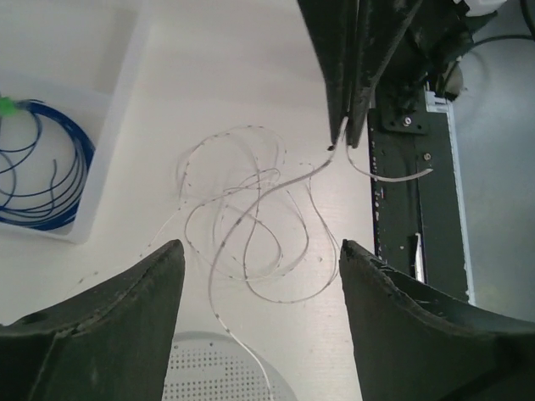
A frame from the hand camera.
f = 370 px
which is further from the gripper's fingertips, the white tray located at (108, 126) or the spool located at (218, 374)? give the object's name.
white tray
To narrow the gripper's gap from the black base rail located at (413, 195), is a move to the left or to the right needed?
right
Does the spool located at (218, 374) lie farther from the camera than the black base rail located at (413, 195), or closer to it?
closer
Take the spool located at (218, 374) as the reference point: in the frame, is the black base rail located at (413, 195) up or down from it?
up
